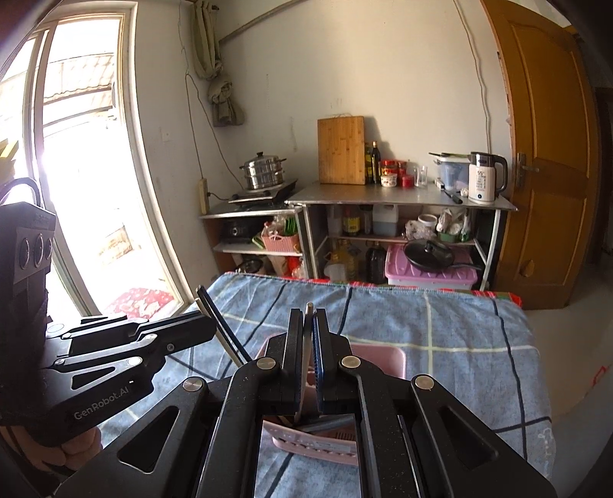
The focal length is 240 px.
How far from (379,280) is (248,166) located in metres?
1.134

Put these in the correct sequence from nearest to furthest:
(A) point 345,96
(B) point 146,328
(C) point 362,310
(B) point 146,328
(C) point 362,310
(A) point 345,96

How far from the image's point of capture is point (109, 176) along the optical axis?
208.9 centimetres

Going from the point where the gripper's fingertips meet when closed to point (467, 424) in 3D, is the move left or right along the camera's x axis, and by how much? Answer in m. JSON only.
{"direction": "right", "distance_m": 0.045}

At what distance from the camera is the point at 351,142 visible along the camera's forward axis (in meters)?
1.295

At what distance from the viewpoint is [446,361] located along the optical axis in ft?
0.996

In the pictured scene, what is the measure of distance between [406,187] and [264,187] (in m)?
0.822

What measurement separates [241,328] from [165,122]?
1.333 metres

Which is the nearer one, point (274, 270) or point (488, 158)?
point (488, 158)

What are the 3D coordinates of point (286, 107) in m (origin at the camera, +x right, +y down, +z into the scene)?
(-0.126, -1.024, 1.371)

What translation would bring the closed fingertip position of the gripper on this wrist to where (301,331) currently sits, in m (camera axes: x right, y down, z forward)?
(-0.003, -0.004, -0.029)

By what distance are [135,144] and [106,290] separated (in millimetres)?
2158

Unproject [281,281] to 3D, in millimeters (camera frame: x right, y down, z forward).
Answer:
(-59, 60, 582)

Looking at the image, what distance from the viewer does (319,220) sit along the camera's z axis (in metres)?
1.407

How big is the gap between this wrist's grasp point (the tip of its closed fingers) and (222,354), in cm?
33.8

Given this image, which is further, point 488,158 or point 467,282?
point 467,282

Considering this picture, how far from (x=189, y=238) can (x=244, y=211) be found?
16.84 inches

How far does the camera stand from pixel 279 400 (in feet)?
0.212

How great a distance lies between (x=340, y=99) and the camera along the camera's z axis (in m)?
1.232

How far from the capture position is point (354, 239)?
1.561 meters

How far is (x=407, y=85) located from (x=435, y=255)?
1026 mm

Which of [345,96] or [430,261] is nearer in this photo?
[430,261]

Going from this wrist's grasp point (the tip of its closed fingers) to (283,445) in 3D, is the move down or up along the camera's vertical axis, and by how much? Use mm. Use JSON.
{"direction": "down", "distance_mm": 205}

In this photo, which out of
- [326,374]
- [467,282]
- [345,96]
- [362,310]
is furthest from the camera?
[345,96]

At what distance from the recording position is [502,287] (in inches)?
41.10

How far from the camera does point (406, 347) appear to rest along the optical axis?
35.1cm

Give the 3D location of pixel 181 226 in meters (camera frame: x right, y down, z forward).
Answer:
(-0.768, -0.192, 1.323)
